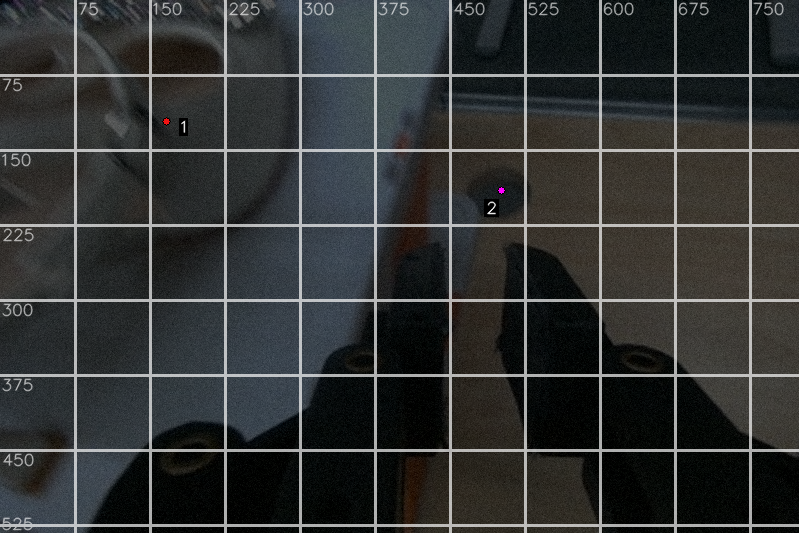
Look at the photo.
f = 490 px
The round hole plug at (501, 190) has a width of 4 centimetres.
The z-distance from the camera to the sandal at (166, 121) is 14 centimetres.
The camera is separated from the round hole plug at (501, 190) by 38 centimetres.
